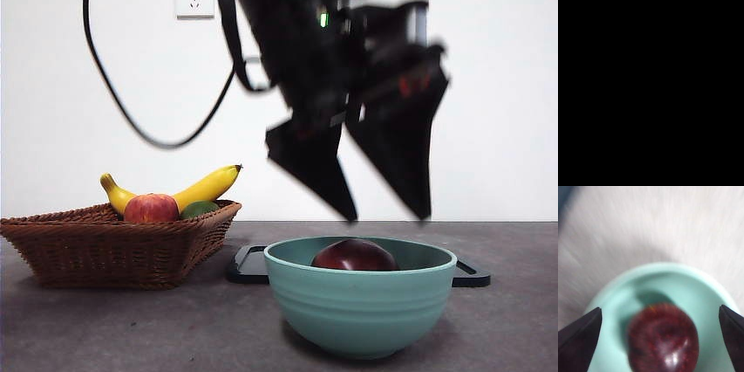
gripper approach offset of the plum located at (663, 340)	0.6 in
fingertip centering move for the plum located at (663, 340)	Right 0.0 in, then down 1.3 in
